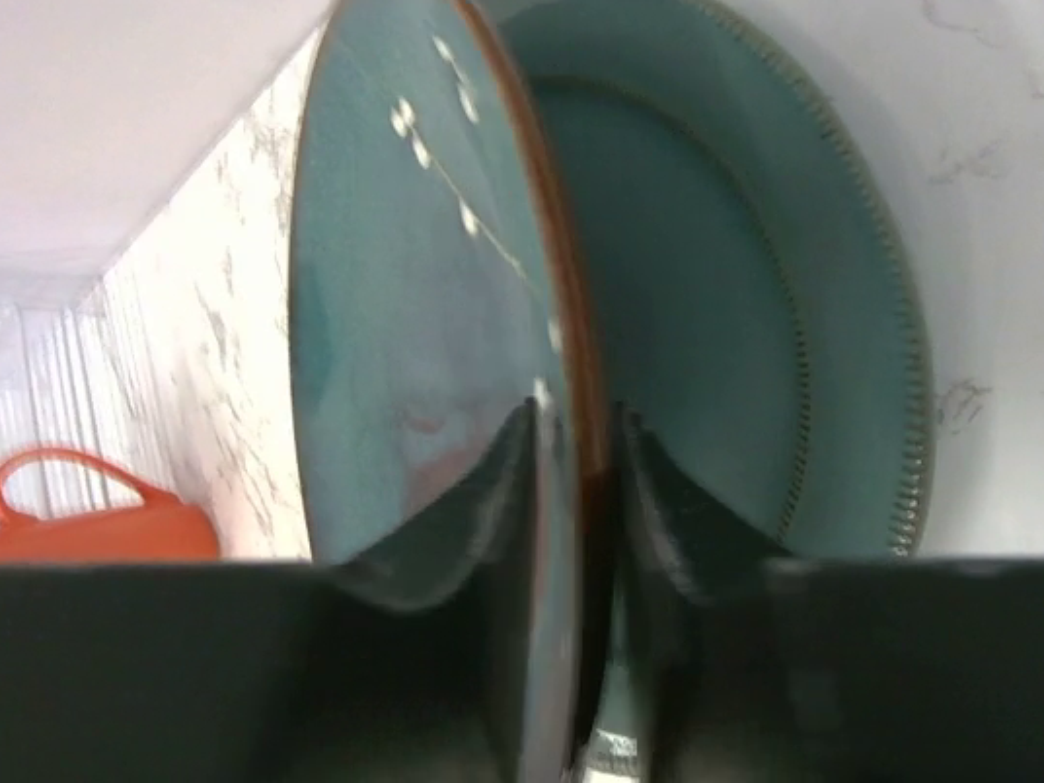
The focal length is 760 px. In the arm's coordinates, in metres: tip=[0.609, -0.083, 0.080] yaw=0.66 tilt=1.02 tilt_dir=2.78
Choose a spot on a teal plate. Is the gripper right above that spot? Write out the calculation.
Teal plate: at (766, 343)
Where the gripper would land: (706, 393)
Offset right in the image ≈ 0.017 m
Offset up in the image ≈ 0.014 m
Image right, in the arm's axes = (cos(yaw), sin(yaw)) = (cos(0.66), sin(0.66)) = (0.790, 0.613)
Image up, in the arm's axes = (-sin(yaw), cos(yaw)) = (-0.613, 0.790)
Move = offset right × image right + offset up × image up = 0.017 × (0.790, 0.613) + 0.014 × (-0.613, 0.790) = (0.005, 0.021) m
Target = tip + move = (0.609, -0.083) + (0.005, 0.021) = (0.614, -0.062) m
Distance to move = √(0.005² + 0.021²) = 0.022 m
Lined up (within 0.02 m)? 0.022 ≥ 0.02, so no
